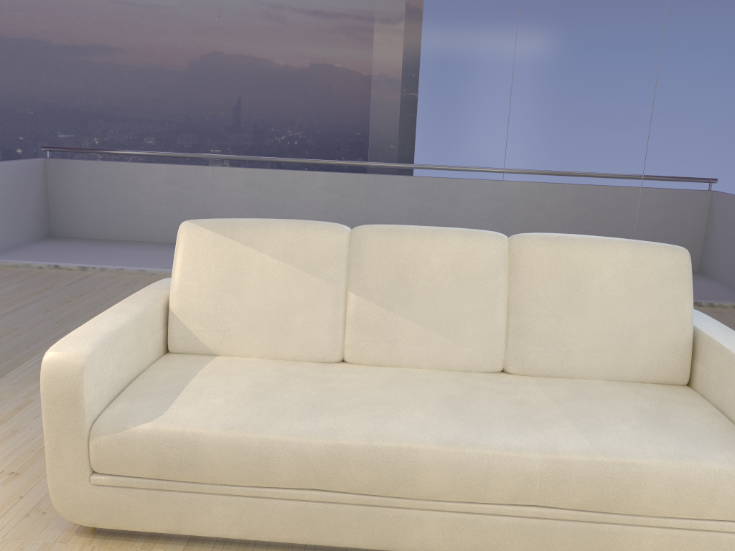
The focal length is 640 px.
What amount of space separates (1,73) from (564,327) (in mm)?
7995

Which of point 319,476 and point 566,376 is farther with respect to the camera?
point 566,376

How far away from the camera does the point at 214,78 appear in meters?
9.32

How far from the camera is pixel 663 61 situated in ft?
14.5

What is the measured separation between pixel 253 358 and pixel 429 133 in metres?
2.83

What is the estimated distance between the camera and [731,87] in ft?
14.5

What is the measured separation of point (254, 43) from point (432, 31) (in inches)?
229

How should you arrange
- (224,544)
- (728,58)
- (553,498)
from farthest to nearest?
1. (728,58)
2. (224,544)
3. (553,498)

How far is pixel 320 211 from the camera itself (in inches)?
233

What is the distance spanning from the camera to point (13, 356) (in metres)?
3.20

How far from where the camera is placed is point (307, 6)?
9.95m

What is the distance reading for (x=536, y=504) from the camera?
175 cm

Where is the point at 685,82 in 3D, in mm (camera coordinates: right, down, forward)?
(2219, -1348, 4437)

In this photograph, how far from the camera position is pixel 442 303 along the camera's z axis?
223 centimetres

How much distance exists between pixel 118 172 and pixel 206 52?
393cm

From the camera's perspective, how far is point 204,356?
2.29 metres

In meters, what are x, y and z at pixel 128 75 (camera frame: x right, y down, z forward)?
(-3.23, -2.70, 8.60)

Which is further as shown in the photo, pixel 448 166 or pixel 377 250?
pixel 448 166

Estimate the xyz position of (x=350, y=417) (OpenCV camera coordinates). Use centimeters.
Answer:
(-5, 41, 185)

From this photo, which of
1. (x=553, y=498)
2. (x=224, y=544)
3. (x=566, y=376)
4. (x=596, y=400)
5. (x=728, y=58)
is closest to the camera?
(x=553, y=498)

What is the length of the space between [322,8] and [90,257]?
6.51 meters

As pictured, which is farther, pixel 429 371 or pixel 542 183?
pixel 542 183

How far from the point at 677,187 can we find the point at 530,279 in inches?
116
